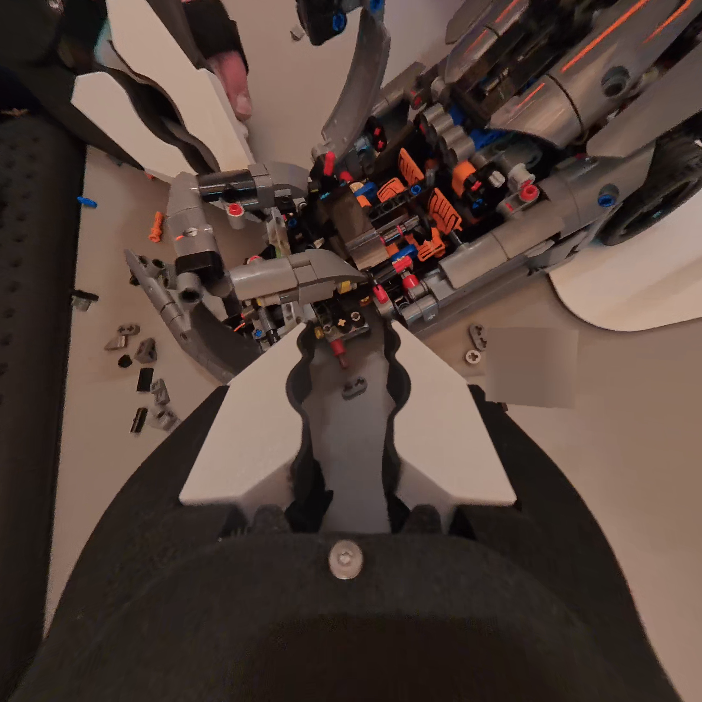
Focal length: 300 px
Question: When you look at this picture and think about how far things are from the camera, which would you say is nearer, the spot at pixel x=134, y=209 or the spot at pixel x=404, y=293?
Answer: The spot at pixel x=404, y=293.

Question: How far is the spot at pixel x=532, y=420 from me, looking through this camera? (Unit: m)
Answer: 0.150 meters.

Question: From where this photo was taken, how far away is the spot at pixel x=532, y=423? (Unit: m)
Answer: 0.150 meters.

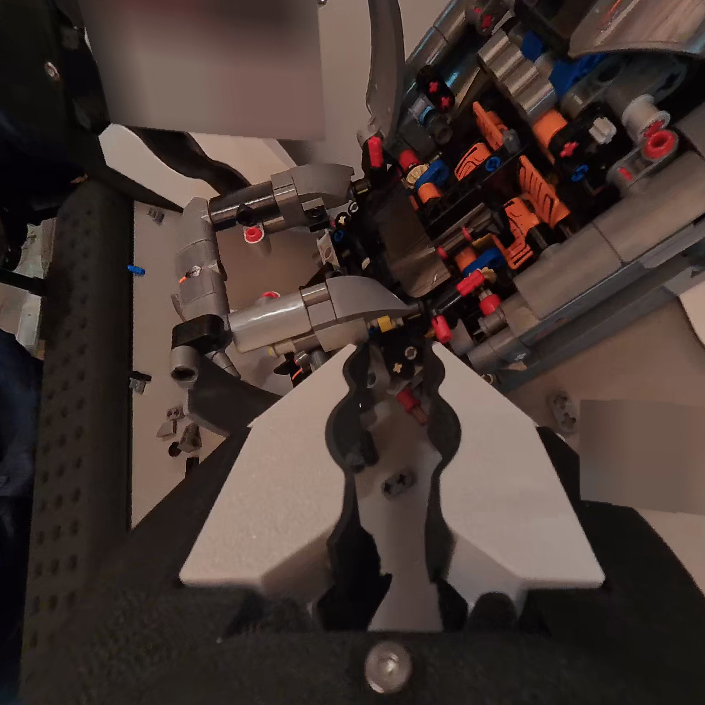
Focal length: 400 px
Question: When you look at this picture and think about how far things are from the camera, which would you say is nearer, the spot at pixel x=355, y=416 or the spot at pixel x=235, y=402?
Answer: The spot at pixel x=355, y=416.

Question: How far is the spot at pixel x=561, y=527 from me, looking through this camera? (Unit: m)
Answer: 0.065 meters.

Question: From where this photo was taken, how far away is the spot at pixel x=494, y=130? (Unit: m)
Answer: 0.129 meters.

